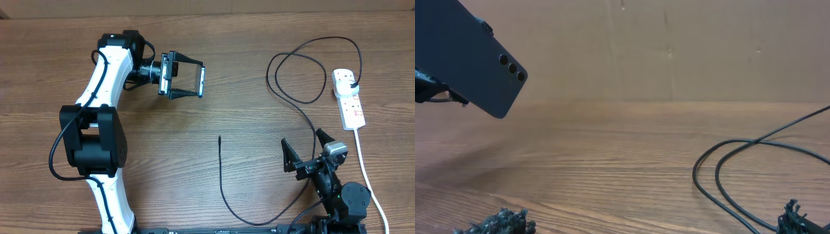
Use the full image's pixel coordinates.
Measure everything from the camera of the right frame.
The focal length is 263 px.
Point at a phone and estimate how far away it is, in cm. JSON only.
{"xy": [457, 53], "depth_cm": 26.7}
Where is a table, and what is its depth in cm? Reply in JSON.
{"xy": [606, 185], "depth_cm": 40.0}
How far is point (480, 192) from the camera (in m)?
0.43
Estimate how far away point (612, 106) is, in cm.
67.2
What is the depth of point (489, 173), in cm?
47.3
